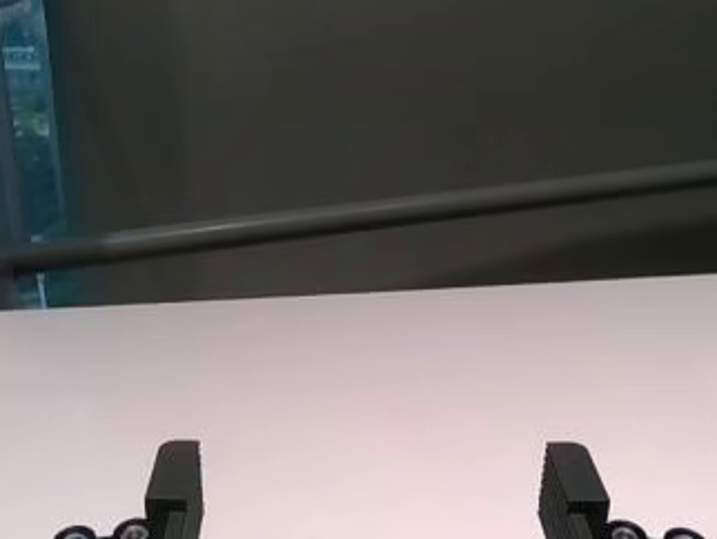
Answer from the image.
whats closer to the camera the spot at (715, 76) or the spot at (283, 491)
the spot at (283, 491)

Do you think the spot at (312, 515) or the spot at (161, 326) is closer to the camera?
the spot at (312, 515)

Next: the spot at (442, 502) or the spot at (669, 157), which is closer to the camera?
the spot at (442, 502)

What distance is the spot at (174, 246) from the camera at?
71.0 cm

